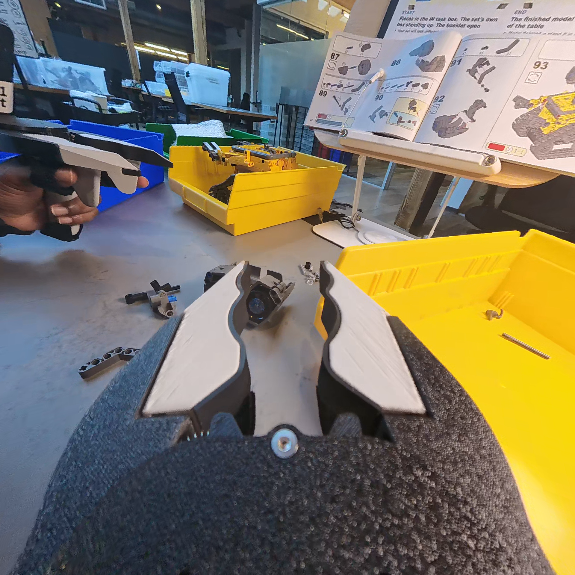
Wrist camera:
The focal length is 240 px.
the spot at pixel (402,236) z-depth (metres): 0.485
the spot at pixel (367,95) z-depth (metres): 0.354
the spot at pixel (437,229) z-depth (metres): 2.636
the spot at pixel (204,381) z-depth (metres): 0.068
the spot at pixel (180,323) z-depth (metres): 0.089
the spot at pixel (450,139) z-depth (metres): 0.301
